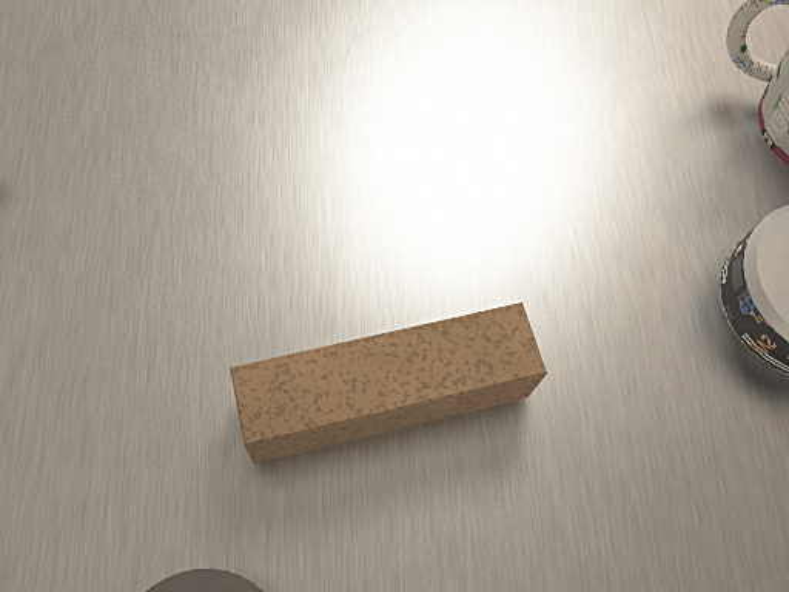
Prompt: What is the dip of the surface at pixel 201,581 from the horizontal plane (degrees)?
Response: 0 degrees

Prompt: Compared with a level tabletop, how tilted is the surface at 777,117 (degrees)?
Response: 82 degrees

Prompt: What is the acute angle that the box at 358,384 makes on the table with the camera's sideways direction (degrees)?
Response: 15 degrees

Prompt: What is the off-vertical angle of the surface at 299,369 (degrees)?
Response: 90 degrees

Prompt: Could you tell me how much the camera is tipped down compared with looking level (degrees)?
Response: 66 degrees

